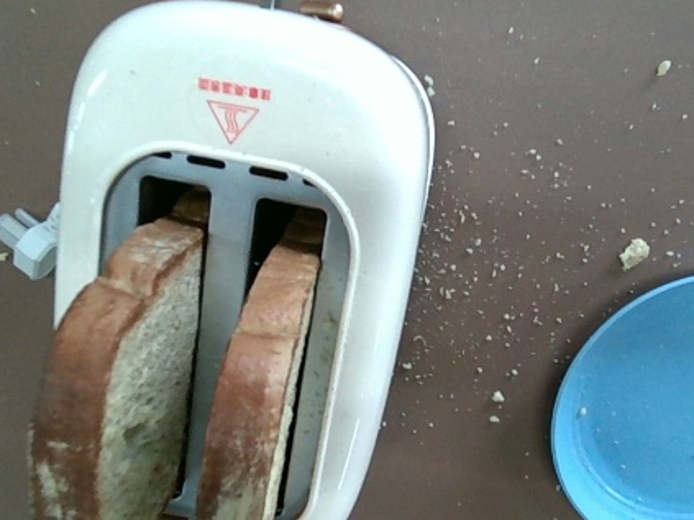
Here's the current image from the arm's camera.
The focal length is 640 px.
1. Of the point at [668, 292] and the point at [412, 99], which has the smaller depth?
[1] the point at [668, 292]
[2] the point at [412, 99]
2
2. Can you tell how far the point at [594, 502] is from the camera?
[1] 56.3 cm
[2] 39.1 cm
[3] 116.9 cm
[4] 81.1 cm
2
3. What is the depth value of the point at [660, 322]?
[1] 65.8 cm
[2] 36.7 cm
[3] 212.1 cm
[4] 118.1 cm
2
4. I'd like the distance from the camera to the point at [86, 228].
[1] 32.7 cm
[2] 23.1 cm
2
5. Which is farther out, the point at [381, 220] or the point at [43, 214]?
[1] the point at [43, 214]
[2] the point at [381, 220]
1
